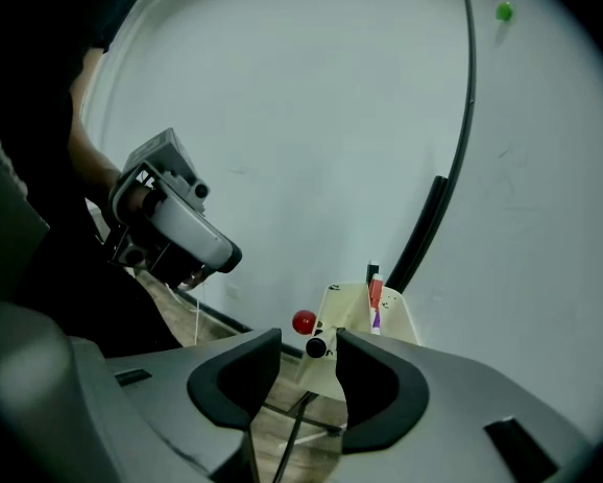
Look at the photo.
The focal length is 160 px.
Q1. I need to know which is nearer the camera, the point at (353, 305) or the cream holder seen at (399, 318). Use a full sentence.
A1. The point at (353, 305) and the cream holder seen at (399, 318) differ in depth, and the closer of them is the cream holder seen at (399, 318).

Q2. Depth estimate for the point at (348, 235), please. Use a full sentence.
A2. The estimated depth of the point at (348, 235) from the camera is 62.1 centimetres.

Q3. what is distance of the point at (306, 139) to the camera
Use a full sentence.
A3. The range from the camera to the point at (306, 139) is 56.2 centimetres.

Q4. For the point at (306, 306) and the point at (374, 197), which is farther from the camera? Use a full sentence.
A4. Of the point at (306, 306) and the point at (374, 197), the one farther from the camera is the point at (306, 306).

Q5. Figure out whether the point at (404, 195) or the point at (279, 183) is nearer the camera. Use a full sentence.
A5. The point at (279, 183) and the point at (404, 195) differ in depth, and the closer of them is the point at (404, 195).

